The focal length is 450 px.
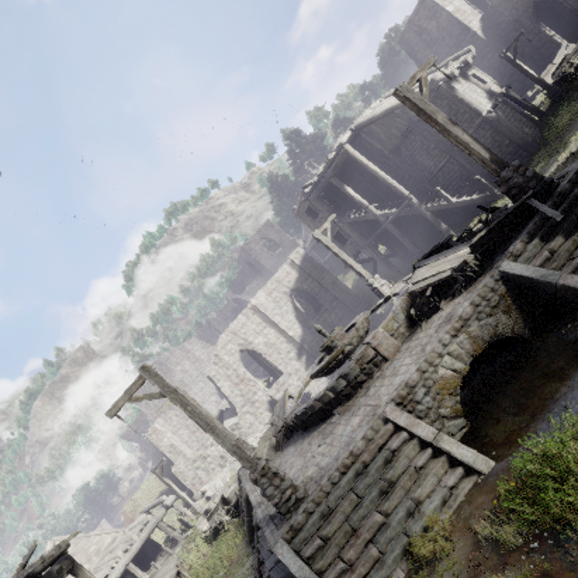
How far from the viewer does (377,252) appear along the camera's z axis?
33137 mm

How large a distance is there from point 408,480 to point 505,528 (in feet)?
7.72

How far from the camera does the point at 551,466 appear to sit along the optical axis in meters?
6.30

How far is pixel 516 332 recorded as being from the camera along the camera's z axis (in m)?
10.9

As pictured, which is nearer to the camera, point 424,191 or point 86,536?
point 86,536

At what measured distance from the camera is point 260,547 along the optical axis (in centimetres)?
1158

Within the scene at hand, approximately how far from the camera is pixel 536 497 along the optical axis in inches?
259

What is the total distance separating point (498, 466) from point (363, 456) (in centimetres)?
246

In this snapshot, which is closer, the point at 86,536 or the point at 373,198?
the point at 86,536

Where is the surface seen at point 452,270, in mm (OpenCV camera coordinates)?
(4181, -386, 12736)

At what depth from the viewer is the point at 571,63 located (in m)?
33.0

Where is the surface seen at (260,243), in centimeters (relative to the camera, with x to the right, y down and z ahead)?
(-435, -604, 6474)

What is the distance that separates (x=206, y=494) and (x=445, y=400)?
25.7m

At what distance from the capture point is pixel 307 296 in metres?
42.9

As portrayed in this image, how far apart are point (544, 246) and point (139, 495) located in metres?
41.4

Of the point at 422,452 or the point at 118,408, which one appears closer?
the point at 422,452

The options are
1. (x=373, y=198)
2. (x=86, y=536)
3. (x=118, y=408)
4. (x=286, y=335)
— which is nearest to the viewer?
(x=118, y=408)

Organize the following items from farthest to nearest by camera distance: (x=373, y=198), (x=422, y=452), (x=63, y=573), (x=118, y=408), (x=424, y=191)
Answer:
(x=373, y=198), (x=424, y=191), (x=63, y=573), (x=118, y=408), (x=422, y=452)

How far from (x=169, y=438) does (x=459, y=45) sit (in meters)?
39.1

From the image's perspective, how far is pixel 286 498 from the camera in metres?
9.60

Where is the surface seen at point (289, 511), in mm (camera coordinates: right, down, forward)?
(-15, 4958, 9603)

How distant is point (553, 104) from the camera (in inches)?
1221

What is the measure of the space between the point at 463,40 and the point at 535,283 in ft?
113
